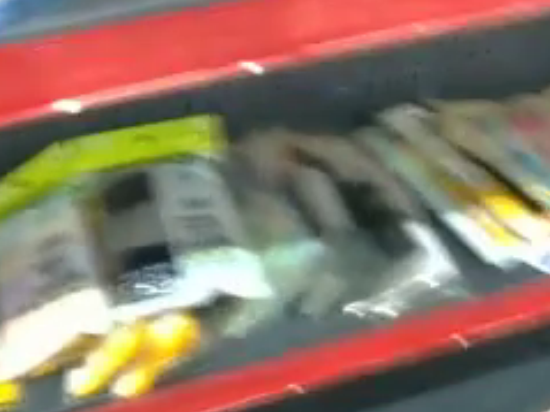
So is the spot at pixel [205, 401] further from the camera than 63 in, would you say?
No.

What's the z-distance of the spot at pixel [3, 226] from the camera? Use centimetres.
Looking through the camera, the spot at pixel [3, 226] is about 73.4 cm away.

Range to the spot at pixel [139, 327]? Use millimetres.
The camera sees the spot at pixel [139, 327] at a depth of 657 mm.

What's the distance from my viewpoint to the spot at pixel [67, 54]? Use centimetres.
The camera sees the spot at pixel [67, 54] at a depth of 38.5 cm.

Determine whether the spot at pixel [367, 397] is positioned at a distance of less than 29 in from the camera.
No.

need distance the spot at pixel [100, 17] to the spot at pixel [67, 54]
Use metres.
The spot at pixel [67, 54] lies at a distance from the spot at pixel [100, 17] of about 0.025 m.

